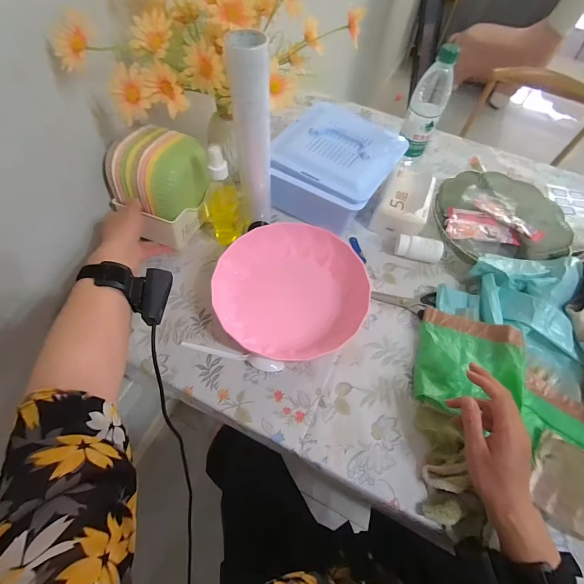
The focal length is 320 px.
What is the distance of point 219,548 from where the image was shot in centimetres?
57.2

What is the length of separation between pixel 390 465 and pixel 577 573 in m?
0.196

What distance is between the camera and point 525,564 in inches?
12.65

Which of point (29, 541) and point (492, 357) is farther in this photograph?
point (492, 357)

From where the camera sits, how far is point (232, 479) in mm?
630

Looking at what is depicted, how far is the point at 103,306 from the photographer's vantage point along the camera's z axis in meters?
0.357

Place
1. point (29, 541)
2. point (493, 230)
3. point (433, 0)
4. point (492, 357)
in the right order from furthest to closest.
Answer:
point (433, 0) → point (493, 230) → point (492, 357) → point (29, 541)

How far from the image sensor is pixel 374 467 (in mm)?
419

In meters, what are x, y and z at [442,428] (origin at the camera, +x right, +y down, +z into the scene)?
(0.210, 0.190, 0.441)

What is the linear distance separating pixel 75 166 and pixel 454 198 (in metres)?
0.677

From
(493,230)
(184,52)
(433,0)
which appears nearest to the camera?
(184,52)

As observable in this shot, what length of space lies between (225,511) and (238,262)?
47.4cm

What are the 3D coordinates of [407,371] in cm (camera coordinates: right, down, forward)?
(17.8, 12.2, 48.6)

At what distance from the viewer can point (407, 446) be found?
0.433 m

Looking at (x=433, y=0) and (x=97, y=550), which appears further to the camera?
(x=433, y=0)

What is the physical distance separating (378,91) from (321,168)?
185.6 cm

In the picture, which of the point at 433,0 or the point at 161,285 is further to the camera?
the point at 433,0

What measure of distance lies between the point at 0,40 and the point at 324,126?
1.513 feet

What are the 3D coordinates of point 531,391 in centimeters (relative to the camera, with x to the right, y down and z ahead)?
(36.2, 15.1, 47.7)

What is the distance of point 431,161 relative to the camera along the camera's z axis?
0.753 meters

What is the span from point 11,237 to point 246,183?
0.326 metres

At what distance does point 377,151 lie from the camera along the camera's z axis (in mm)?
568

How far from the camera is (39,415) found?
0.262m
